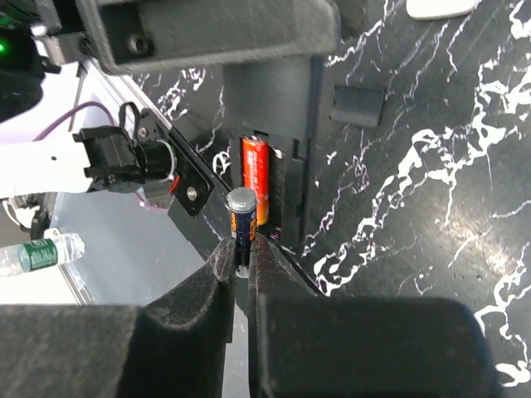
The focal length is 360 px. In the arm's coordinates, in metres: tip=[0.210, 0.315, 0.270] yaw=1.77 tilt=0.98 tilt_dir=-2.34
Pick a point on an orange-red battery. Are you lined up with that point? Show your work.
Orange-red battery: pixel (255, 148)
Going straight down, the gripper lands at: (422, 197)
Error right in the picture ≈ 0.006 m, ignoring height (the point only appears left of the landing spot because of the viewpoint)
Error up in the picture ≈ 0.040 m
Picture right, in the arm's axes = (cos(yaw), sin(yaw)) = (cos(1.77), sin(1.77)) = (-0.198, 0.980)
Picture up, in the arm's axes = (-sin(yaw), cos(yaw)) = (-0.980, -0.198)
Move = error right × picture right + error up × picture up = 0.006 × (-0.198, 0.980) + 0.040 × (-0.980, -0.198) = (-0.040, -0.002) m
Target = tip + move = (0.210, 0.315) + (-0.040, -0.002) = (0.170, 0.313) m
Distance to move = √((-0.040)² + (-0.002)²) = 0.040 m
Lined up (within 0.02 m)? 0.040 ≥ 0.02, so no
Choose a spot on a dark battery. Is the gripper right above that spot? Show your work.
Dark battery: pixel (241, 196)
Going straight down, the gripper lands at: (422, 197)
Error right in the picture ≈ 0.007 m, ignoring height (the point only appears left of the landing spot because of the viewpoint)
Error up in the picture ≈ 0.021 m
Picture right, in the arm's axes = (cos(yaw), sin(yaw)) = (cos(1.77), sin(1.77)) = (-0.198, 0.980)
Picture up, in the arm's axes = (-sin(yaw), cos(yaw)) = (-0.980, -0.198)
Move = error right × picture right + error up × picture up = 0.007 × (-0.198, 0.980) + 0.021 × (-0.980, -0.198) = (-0.022, 0.003) m
Target = tip + move = (0.210, 0.315) + (-0.022, 0.003) = (0.188, 0.318) m
Distance to move = √((-0.022)² + 0.003²) = 0.022 m
Lined up (within 0.02 m)? 0.022 ≥ 0.02, so no
